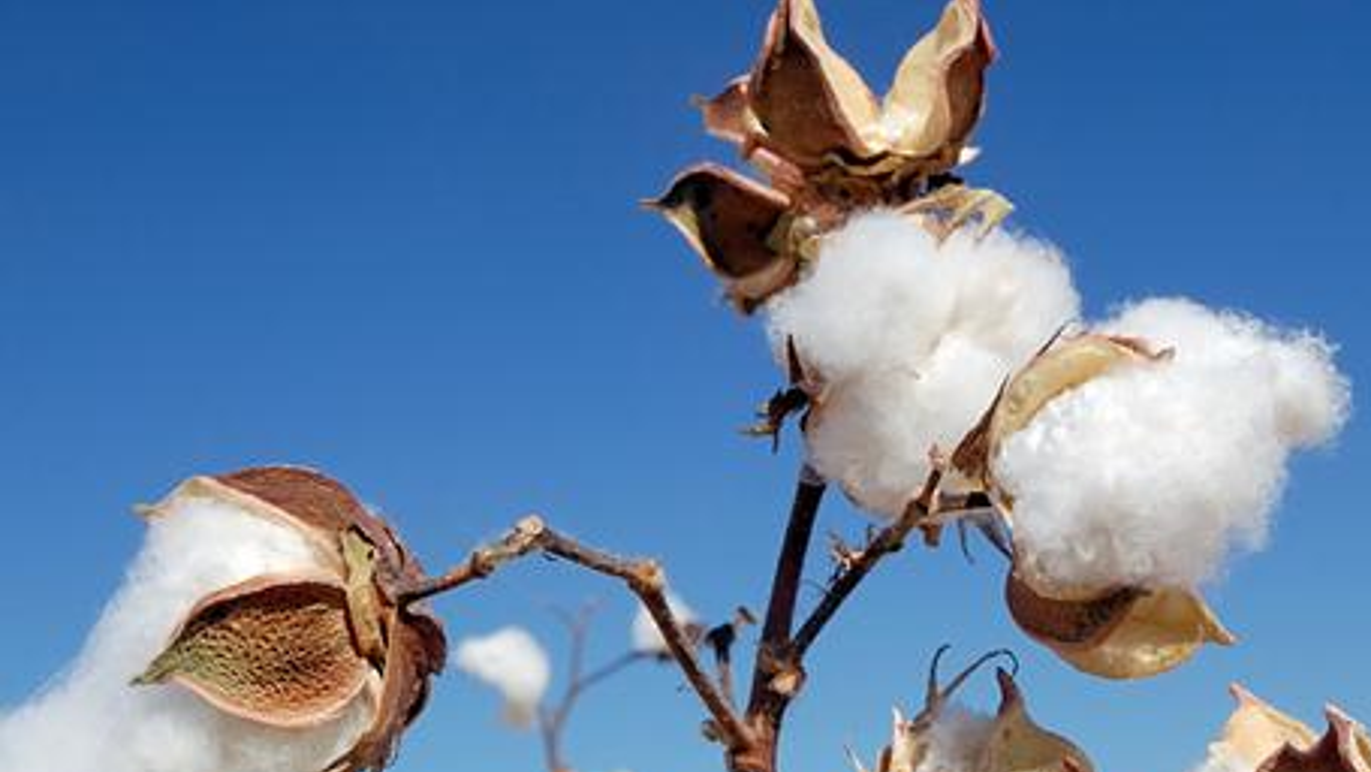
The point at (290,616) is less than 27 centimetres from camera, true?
Nope
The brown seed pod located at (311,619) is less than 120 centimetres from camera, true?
Yep
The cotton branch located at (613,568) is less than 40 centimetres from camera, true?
Nope
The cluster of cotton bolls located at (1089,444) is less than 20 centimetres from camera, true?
Nope
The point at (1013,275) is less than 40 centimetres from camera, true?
Nope
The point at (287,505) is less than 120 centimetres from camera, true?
Yep
